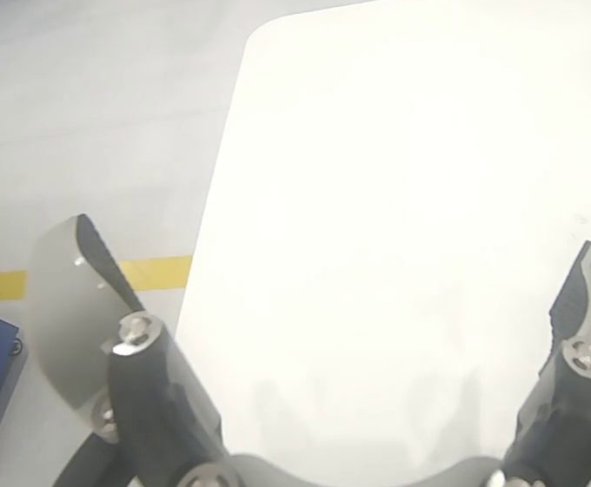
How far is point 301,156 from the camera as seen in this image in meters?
0.382

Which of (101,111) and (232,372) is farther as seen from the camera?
(101,111)

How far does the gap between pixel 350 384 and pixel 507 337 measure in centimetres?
10.2

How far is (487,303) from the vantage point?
0.259 metres

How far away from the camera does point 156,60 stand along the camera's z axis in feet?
6.483

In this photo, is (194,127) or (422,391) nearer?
(422,391)

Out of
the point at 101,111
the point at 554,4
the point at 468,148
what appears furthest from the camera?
the point at 101,111

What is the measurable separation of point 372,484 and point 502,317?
126mm

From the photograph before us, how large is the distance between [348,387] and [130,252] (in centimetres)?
123.2

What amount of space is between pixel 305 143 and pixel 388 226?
12.6 cm

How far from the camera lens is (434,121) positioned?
35.9 cm

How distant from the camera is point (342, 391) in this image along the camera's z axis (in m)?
0.260

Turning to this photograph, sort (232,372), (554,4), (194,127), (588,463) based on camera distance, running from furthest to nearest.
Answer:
(194,127), (554,4), (232,372), (588,463)

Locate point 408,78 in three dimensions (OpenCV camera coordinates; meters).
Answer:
(0.113, -0.166, 0.400)

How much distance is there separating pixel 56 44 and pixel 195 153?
144.8 cm

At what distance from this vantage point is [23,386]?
1.192 m

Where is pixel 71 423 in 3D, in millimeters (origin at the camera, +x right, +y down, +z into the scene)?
(-532, 430, 1085)

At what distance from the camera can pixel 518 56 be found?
374mm

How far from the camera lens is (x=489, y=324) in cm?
25.2

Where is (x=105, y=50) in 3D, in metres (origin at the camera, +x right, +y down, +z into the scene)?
(-0.944, -0.961, 2.171)

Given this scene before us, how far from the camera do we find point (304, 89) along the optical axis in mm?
435

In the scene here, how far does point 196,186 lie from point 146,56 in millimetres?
963

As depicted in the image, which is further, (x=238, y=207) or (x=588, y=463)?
(x=238, y=207)
